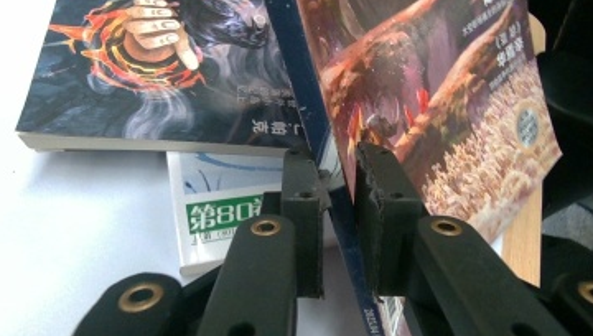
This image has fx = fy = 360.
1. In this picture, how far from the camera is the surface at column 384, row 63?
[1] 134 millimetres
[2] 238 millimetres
[1]
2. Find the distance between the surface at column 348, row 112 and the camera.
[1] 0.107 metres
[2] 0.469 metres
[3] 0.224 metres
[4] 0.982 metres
[1]
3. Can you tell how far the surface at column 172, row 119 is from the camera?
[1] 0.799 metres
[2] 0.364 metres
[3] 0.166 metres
[3]
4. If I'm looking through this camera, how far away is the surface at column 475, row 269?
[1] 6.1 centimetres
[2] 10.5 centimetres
[1]
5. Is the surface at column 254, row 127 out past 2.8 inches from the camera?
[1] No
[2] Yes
[2]
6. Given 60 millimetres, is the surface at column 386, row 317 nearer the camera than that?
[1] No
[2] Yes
[1]
